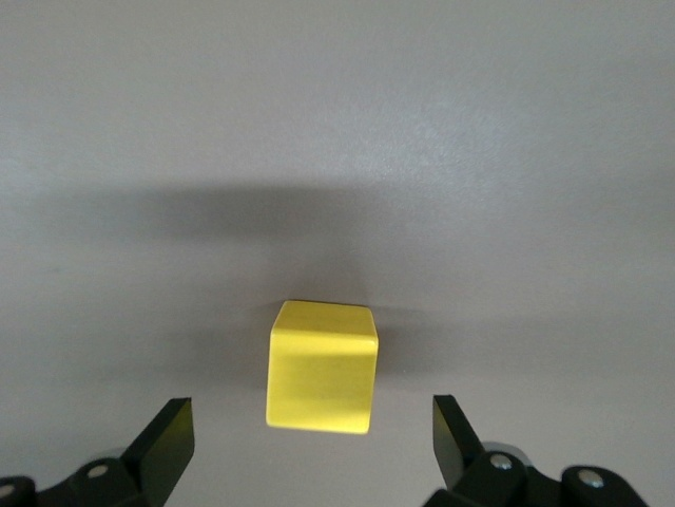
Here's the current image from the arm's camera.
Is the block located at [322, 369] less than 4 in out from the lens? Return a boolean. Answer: false
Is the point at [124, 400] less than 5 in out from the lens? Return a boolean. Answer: false
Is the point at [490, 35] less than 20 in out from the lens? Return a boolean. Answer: true
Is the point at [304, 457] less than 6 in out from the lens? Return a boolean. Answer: false
